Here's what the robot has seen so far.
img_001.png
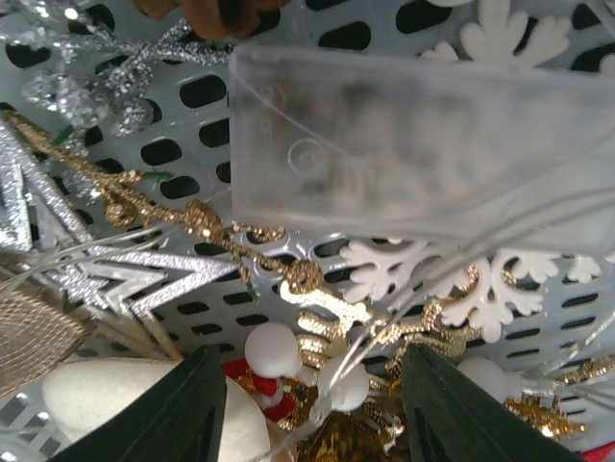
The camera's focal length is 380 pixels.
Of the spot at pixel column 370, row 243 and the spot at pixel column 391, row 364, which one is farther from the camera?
the spot at pixel column 391, row 364
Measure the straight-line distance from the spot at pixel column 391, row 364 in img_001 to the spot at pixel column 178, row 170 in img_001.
3 inches
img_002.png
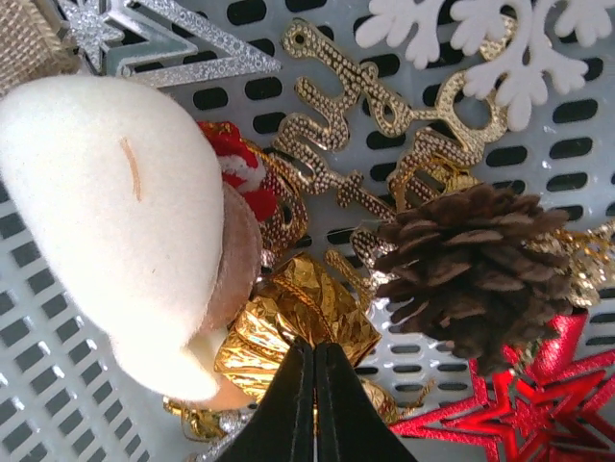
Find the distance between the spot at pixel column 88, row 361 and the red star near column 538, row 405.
6 inches
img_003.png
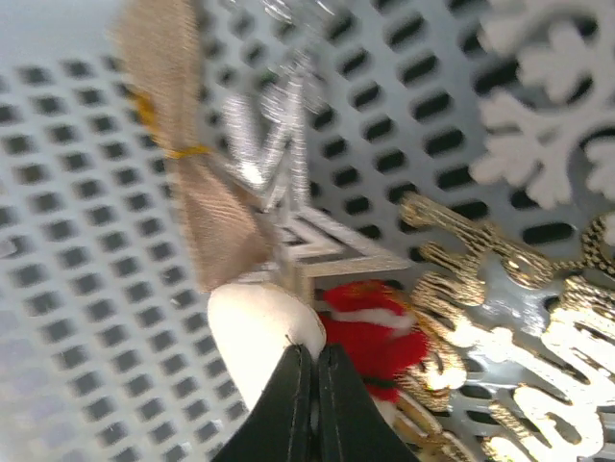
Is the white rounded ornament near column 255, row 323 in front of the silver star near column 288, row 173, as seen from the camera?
yes
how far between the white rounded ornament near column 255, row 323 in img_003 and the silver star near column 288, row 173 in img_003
2 inches
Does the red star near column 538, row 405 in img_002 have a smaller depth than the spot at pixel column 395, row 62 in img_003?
no
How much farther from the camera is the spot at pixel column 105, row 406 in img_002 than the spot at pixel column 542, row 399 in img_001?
1 inch
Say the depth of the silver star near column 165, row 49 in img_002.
4 inches
